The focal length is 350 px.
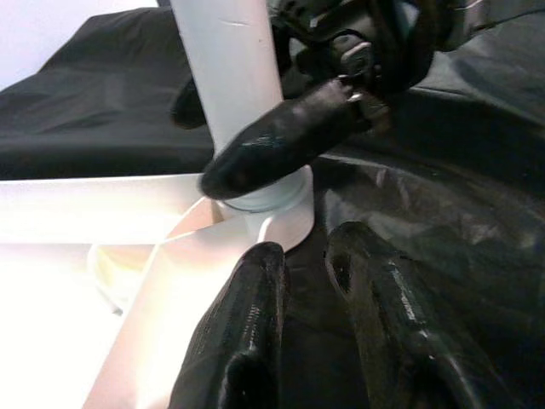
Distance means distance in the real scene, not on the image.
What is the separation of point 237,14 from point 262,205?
81 millimetres

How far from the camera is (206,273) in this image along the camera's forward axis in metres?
0.180

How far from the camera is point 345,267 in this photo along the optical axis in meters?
0.092

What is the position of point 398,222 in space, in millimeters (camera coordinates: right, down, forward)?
(68, 10, 192)

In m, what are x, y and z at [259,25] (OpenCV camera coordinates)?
(-0.006, -0.062, 0.121)

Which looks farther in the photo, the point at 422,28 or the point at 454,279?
the point at 454,279

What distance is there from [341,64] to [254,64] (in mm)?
33

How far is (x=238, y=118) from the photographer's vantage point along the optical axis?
13.4 cm

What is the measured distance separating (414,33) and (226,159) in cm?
8.7

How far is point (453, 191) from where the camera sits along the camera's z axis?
19.7 centimetres

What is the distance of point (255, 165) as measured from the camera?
134 mm

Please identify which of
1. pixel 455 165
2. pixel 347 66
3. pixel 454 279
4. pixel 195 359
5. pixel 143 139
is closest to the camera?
pixel 195 359

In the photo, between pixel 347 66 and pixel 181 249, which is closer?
pixel 347 66

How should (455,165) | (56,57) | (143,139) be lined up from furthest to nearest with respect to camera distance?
(56,57)
(143,139)
(455,165)

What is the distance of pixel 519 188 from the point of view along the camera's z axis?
18.9 cm

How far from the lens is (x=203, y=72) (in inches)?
5.06

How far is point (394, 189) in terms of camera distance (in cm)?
20.6

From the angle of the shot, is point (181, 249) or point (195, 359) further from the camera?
point (181, 249)

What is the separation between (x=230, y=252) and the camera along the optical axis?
18.0 cm

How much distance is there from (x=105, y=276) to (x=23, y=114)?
0.308 metres

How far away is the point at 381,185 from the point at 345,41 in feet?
0.332

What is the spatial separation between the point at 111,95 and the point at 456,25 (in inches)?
13.13

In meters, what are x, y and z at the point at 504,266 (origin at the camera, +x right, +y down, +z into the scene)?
(0.110, 0.030, 0.166)
